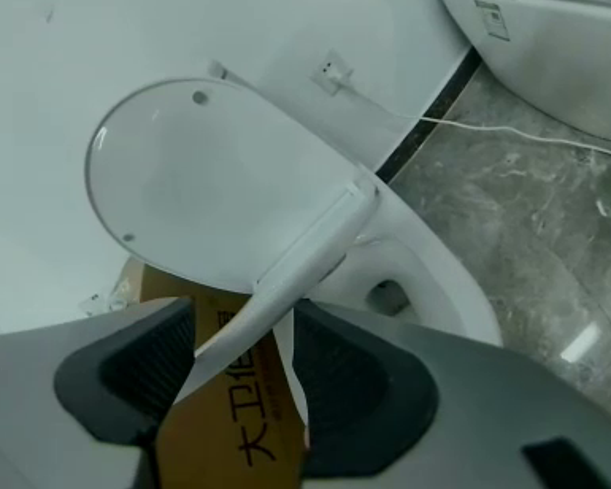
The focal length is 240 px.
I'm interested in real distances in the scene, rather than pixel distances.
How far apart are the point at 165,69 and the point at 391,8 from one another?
557mm

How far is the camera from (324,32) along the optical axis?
16.01 inches

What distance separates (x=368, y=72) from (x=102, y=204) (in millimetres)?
660

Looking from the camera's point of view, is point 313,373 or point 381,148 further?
point 381,148

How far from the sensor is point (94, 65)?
259mm

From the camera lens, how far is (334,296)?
565mm

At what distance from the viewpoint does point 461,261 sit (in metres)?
0.649

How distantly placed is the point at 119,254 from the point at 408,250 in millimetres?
776

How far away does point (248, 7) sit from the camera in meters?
0.312

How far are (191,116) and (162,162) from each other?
0.079 metres

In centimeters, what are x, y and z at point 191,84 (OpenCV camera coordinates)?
(-12.9, -18.5, 21.8)

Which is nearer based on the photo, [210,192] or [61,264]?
[210,192]

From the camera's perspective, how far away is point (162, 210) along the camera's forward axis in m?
0.325

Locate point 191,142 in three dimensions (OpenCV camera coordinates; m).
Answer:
(-0.146, -0.130, 0.266)

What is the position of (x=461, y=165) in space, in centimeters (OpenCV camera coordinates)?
(48.5, -21.0, 68.2)

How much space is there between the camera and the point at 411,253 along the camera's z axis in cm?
36.1

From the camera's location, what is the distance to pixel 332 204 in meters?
0.427

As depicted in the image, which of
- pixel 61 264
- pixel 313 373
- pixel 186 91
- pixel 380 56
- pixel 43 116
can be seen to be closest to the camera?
pixel 313 373

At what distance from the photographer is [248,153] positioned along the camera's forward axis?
0.998 ft

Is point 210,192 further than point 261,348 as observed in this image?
No

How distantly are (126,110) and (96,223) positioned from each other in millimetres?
494

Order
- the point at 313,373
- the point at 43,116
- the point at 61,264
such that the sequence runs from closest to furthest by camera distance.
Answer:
the point at 313,373, the point at 43,116, the point at 61,264

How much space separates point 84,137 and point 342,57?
63.5 cm
